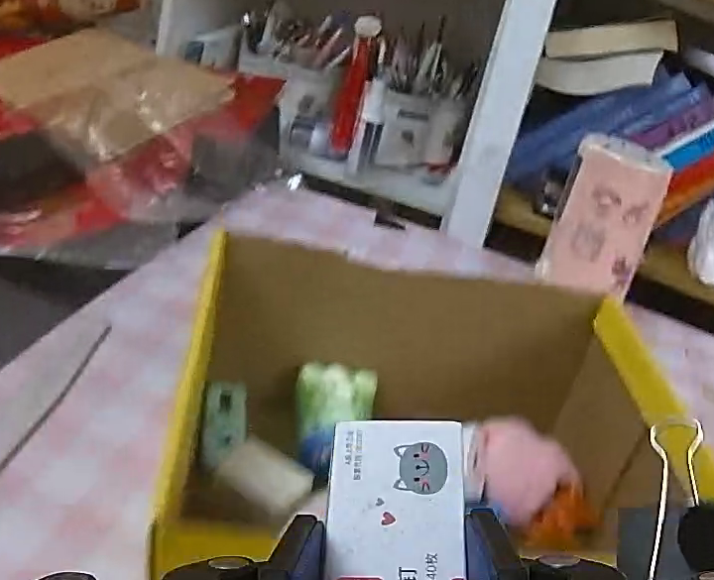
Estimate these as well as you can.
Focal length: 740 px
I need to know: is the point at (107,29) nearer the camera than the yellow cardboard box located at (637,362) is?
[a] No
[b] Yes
a
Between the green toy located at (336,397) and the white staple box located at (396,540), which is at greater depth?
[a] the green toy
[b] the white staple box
a
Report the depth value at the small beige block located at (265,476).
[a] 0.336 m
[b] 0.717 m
a
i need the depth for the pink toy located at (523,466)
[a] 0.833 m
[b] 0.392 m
b
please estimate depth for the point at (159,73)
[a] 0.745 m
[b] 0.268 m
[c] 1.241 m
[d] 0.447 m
a
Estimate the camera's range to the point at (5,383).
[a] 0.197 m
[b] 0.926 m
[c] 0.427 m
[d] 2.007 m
c
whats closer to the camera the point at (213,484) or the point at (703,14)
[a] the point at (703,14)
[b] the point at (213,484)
b
